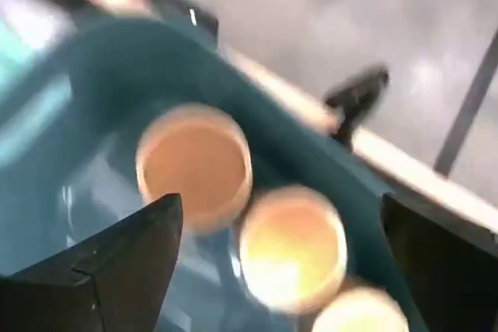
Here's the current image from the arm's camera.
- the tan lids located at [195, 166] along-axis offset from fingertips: 0.060 metres
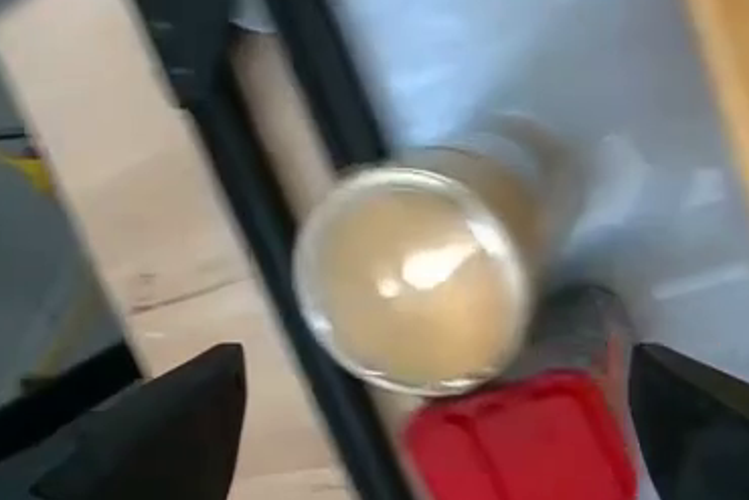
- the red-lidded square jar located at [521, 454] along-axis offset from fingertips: 0.056 metres
